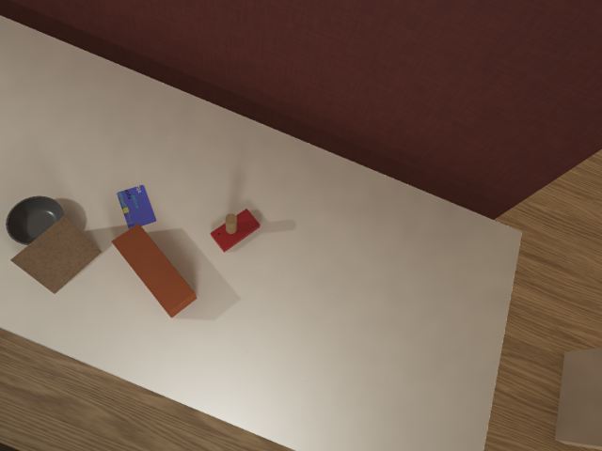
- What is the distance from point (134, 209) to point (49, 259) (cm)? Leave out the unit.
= 17.5
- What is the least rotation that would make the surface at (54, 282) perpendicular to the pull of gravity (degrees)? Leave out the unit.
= 52
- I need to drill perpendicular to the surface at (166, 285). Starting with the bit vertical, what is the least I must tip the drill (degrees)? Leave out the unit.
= 0
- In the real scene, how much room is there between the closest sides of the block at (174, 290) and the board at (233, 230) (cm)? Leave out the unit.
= 9.5
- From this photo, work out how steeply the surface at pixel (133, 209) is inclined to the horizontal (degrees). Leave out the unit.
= 0
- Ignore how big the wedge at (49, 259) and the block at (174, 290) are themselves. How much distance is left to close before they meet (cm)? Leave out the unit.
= 2.8
